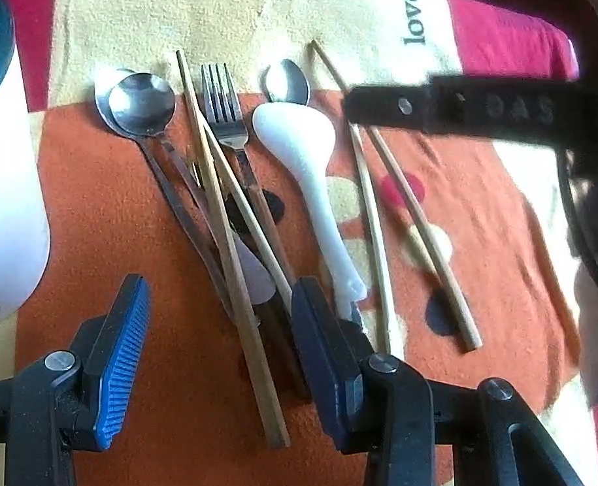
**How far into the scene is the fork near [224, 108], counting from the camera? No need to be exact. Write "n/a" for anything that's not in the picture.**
24 cm

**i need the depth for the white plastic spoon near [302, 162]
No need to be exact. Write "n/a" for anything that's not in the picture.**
23 cm

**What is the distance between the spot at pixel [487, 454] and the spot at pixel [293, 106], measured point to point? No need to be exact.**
23 cm

